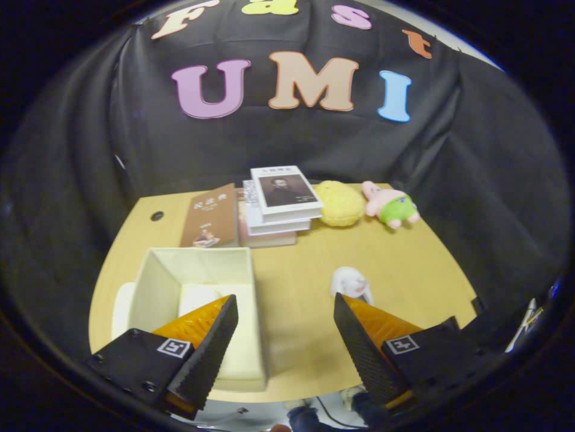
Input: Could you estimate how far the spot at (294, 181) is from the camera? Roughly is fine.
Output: 603mm.
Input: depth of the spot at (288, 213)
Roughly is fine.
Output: 483mm.
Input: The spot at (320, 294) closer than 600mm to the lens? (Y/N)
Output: Y.
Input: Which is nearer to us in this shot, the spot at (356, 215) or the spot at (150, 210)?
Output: The spot at (356, 215).
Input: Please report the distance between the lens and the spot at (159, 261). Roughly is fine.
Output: 307mm.
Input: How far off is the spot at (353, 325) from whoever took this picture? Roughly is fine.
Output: 94mm.
